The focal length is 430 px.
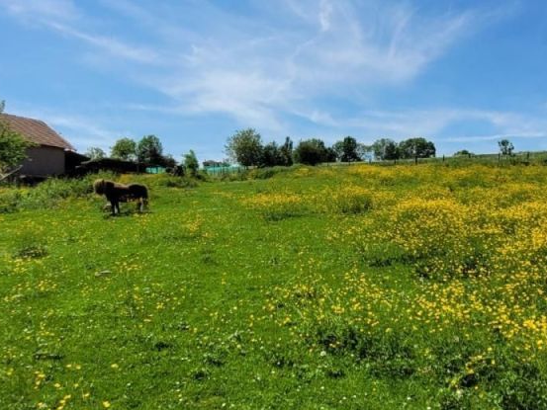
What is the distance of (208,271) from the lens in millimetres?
11509

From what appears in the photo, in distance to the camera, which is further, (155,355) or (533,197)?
(533,197)

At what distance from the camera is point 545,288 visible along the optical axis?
881 cm

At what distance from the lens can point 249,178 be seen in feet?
159

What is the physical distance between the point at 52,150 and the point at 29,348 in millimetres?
53216

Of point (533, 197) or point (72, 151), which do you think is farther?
point (72, 151)

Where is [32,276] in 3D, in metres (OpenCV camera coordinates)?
(-5.94, 1.77, 11.12)

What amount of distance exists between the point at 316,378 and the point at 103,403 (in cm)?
291

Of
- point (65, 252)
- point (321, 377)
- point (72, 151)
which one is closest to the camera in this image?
point (321, 377)

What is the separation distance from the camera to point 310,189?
30298 millimetres

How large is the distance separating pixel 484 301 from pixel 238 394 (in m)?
5.27

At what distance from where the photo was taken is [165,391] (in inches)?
241

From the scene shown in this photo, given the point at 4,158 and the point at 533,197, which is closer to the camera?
the point at 533,197

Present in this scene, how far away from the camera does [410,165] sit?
160ft

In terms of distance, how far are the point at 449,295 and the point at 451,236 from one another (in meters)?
4.51

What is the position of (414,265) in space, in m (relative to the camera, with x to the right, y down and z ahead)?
(3.71, 1.58, 11.07)

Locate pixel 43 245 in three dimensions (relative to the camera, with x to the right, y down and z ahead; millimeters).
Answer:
(-7172, 1273, 14053)

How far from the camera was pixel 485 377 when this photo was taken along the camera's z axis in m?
5.77

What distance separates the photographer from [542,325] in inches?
252

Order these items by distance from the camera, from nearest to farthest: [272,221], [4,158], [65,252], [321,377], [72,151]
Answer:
[321,377]
[65,252]
[272,221]
[4,158]
[72,151]

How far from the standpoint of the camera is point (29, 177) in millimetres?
39932

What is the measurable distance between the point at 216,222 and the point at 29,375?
12294 mm

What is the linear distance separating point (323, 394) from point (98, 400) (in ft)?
9.92
